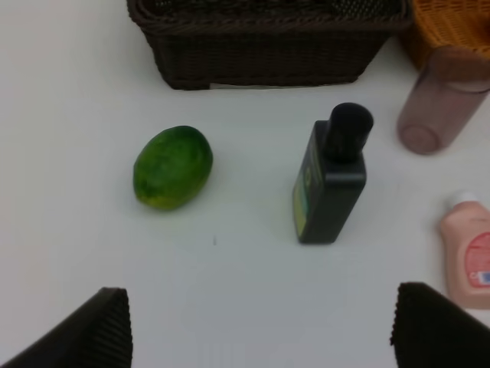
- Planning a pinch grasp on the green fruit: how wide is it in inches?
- Around 3.2 inches.
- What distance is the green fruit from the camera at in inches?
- Around 15.3 inches.
